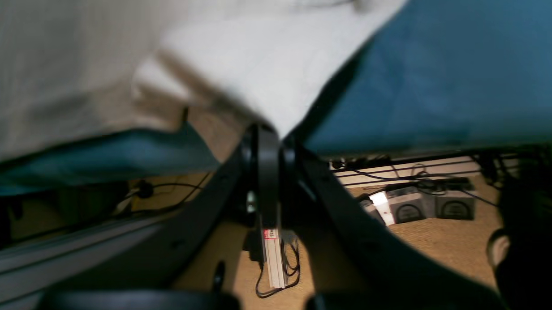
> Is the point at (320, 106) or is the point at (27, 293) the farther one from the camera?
the point at (27, 293)
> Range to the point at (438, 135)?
147 mm
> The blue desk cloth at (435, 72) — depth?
145 mm
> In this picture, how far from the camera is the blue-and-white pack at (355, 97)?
blue-and-white pack not visible
